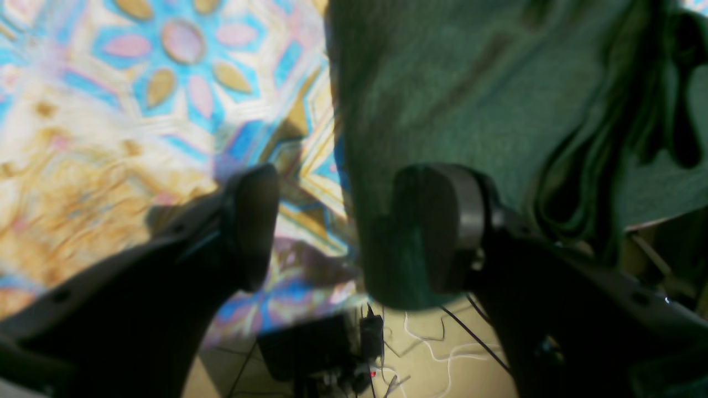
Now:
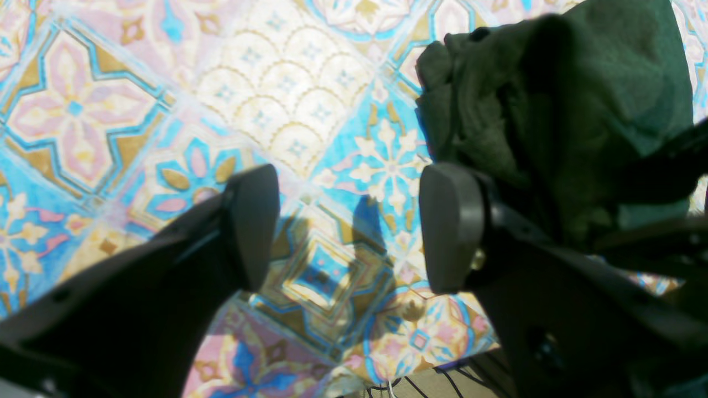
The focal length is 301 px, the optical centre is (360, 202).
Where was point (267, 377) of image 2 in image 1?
[280, 284]
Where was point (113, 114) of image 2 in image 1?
out of view
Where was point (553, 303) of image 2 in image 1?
on the gripper
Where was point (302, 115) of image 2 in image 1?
out of view
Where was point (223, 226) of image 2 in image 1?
on the gripper
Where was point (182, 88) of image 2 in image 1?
out of view
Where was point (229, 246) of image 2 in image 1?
on the gripper
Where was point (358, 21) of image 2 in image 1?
out of view
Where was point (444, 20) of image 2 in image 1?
out of view
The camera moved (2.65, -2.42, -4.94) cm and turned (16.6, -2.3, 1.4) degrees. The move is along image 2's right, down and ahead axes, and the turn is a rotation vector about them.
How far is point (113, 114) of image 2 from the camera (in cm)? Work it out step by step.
In image 1: out of view, so can't triangulate
Depth ≈ 17.7 cm
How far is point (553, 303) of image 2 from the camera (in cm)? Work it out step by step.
In image 1: it moves with the camera, so can't triangulate
Depth ≈ 6.5 cm
